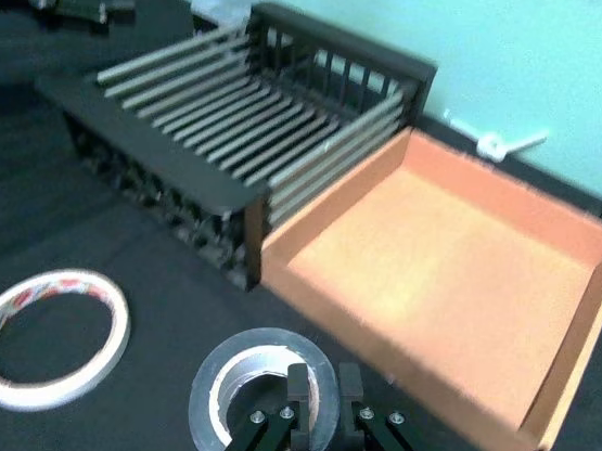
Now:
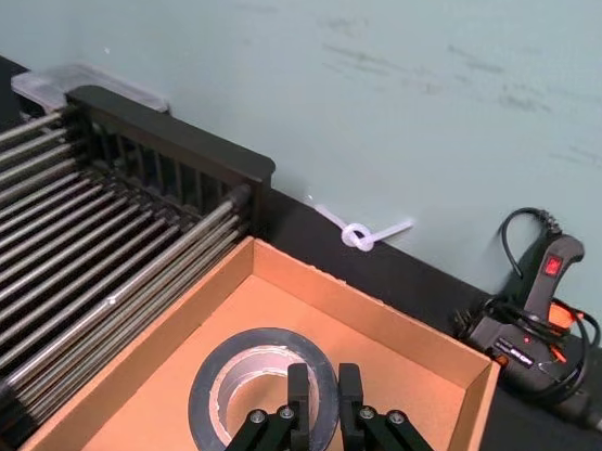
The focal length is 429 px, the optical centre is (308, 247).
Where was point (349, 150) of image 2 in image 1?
[497, 64]
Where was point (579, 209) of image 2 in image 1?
out of view
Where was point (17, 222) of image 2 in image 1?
[209, 111]
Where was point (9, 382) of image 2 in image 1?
[269, 184]
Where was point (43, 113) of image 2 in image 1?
[218, 29]
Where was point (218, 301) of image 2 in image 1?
[376, 182]
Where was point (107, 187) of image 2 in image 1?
[274, 90]
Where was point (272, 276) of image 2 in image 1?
[420, 168]
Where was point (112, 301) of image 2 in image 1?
[324, 149]
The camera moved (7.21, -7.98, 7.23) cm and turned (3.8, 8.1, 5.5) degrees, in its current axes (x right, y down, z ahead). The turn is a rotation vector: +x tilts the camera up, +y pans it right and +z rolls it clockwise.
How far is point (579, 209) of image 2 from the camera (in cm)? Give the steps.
Match in image 1: out of view, so can't triangulate
Depth ≈ 29.6 cm
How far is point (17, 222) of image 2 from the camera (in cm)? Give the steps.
Match in image 1: (209, 111)
Lens distortion: small
Corrected for the turn = (209, 111) rotated by (-3.8, -8.1, -5.5) degrees = (133, 150)
Shift in x = 133 - 17 = 116 px
Pixels from centre = 133 - 308 = -175 px
Depth = (focal length · move right - pixels from centre · move ahead) / shift = (429 · 7.21 - (-175) · 7.23) / 116 = (3093.09 - (-1265.25)) / 116 = 4358.34 / 116 = 37.6 cm
